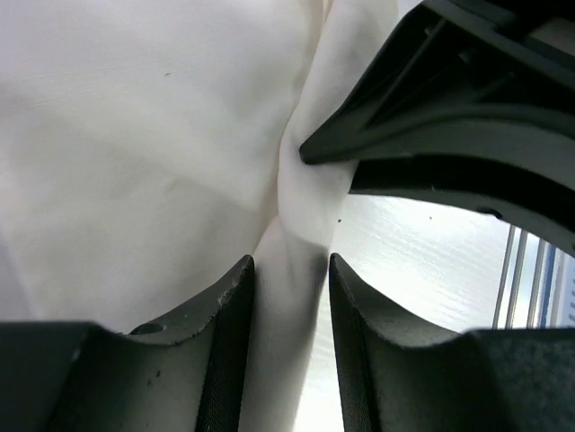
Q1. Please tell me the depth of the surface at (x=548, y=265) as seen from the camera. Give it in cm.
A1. 30.6 cm.

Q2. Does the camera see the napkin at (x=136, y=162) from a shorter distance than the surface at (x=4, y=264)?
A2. No.

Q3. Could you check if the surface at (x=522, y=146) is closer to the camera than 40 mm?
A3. No.

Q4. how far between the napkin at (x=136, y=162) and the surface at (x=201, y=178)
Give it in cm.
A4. 2.8 cm.

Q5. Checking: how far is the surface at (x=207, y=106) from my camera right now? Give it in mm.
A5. 162 mm.

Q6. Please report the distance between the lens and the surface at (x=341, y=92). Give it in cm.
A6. 18.6 cm.

